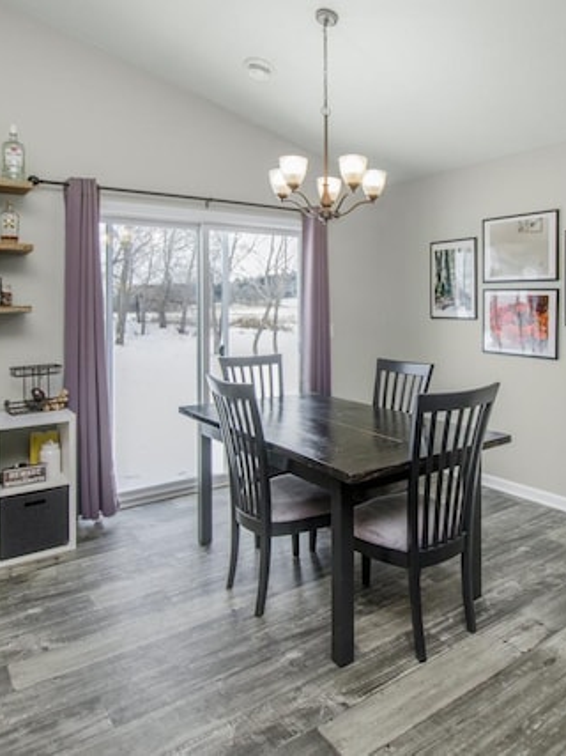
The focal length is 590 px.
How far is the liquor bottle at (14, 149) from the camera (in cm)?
328.9
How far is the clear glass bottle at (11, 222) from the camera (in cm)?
334.0
